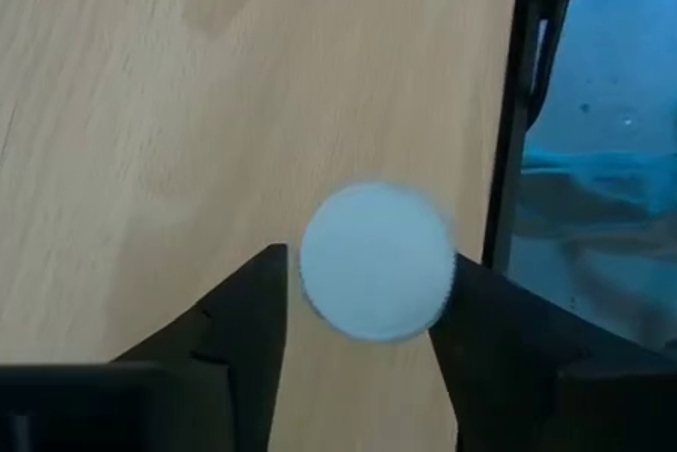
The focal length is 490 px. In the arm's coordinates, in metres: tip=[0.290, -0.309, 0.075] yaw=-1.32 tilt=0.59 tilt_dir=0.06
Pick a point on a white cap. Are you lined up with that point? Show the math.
White cap: pixel (376, 260)
Where the gripper would land: (354, 271)
Gap right in the picture ~ -0.002 m
Gap up in the picture ~ 0.000 m
Picture right, in the arm's axes = (cos(yaw), sin(yaw)) = (cos(-1.32), sin(-1.32)) = (0.248, -0.969)
Picture up, in the arm's axes = (-sin(yaw), cos(yaw)) = (0.969, 0.248)
Move = gap right * picture right + gap up * picture up = -0.002 * (0.248, -0.969) + 0.000 * (0.969, 0.248) = (0.000, 0.002) m
New position = tip + move = (0.290, -0.309) + (0.000, 0.002) = (0.290, -0.307) m
Distance to move = sqrt(0.000**2 + 0.002**2) = 0.002 m
Lined up (within 0.02 m)? 0.002 < 0.02, so yes
